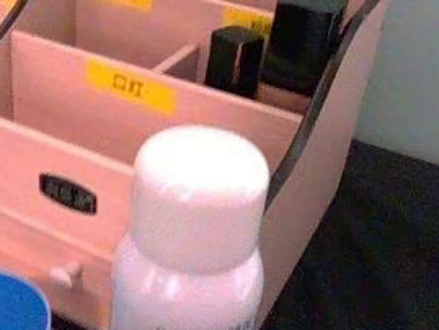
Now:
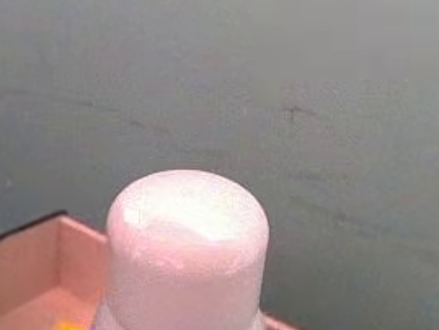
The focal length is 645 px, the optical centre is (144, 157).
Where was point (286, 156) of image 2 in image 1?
out of view
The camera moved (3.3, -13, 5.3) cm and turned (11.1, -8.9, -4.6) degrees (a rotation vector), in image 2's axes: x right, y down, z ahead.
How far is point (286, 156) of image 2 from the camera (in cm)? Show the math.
Match in image 1: out of view, so can't triangulate
Estimated depth ~ 40.9 cm
